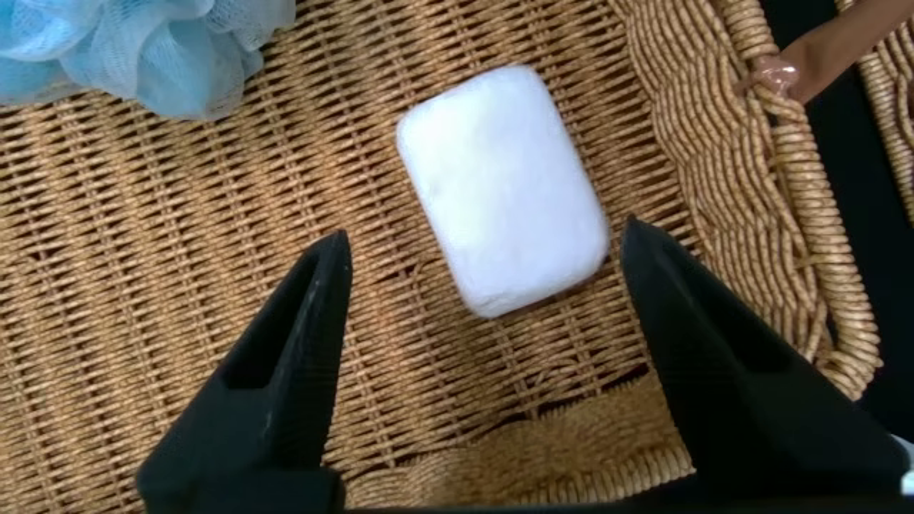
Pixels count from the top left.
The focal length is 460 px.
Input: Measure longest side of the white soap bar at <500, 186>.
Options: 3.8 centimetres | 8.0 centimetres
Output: 8.0 centimetres
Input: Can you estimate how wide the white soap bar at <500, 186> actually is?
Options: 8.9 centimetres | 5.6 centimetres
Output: 5.6 centimetres
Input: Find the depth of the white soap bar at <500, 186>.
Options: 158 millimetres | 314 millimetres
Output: 158 millimetres
